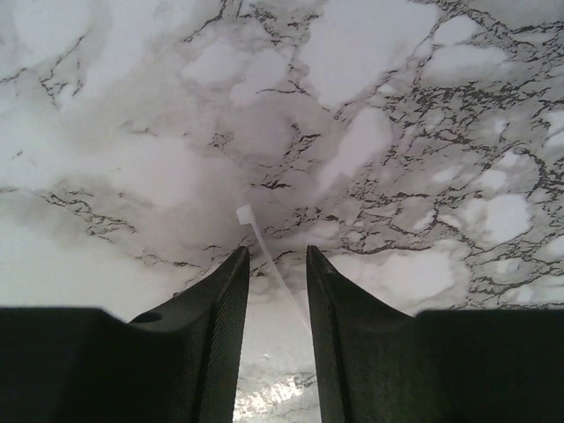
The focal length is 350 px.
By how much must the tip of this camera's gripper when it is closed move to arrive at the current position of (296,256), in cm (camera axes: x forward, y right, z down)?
(0.5, 1.1, 0.1)

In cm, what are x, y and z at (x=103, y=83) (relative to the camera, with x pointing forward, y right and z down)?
(14.2, -7.5, -5.4)

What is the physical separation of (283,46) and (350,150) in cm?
5.0

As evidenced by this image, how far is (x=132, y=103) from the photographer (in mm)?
143

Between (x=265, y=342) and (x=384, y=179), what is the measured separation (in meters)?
0.092

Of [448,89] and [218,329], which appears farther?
[448,89]

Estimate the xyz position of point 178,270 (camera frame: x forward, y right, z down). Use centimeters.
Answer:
(15.5, -4.7, 2.6)

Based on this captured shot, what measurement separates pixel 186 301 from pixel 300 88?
9.8cm

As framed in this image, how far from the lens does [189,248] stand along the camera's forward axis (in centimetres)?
15.4

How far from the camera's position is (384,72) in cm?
14.1

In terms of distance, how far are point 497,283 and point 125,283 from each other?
0.555 feet

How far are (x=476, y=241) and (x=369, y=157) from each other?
6.2cm

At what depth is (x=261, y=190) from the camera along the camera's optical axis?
149 mm

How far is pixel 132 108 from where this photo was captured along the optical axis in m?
0.144

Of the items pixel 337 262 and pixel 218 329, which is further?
pixel 337 262

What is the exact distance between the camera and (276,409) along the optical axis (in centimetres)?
16.7

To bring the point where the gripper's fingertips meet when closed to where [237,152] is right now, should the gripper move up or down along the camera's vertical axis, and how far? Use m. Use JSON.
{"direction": "up", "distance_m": 0.044}

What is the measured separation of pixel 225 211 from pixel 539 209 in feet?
0.453

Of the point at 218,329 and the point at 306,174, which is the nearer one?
the point at 218,329

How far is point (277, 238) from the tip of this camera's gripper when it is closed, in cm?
0.8

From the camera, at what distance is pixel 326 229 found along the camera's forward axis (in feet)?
0.499

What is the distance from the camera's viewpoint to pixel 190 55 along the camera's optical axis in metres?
0.140

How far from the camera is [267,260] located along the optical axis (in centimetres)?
15.4

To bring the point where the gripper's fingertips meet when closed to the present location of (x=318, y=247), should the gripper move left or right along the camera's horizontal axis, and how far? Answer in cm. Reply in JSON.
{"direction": "right", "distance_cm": 2.1}

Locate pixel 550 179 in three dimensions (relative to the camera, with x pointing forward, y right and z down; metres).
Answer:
(0.148, 0.115, -0.015)
